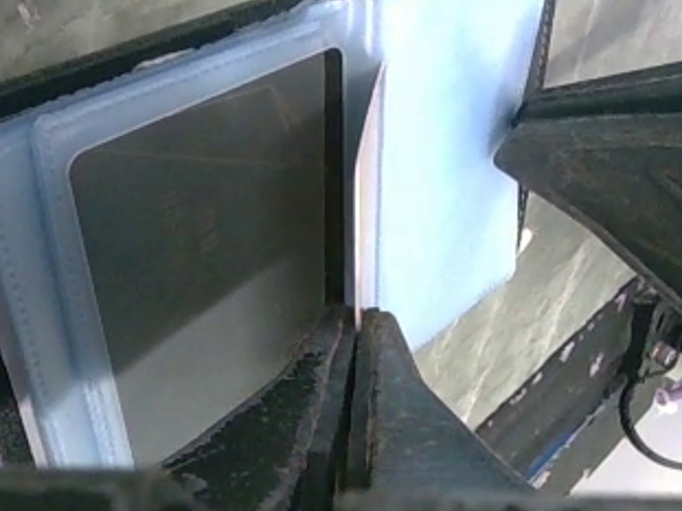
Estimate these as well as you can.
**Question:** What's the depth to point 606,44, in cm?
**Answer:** 24.6 cm

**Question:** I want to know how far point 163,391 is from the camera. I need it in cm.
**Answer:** 15.7 cm

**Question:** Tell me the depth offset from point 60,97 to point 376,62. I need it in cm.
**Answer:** 4.0 cm

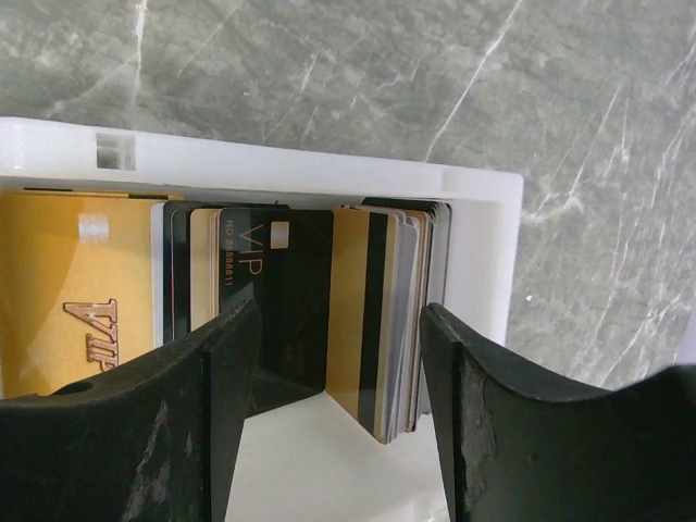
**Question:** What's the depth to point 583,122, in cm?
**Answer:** 28.9 cm

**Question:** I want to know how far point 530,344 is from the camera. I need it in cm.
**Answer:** 29.6 cm

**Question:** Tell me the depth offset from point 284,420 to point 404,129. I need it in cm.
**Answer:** 3.3 cm

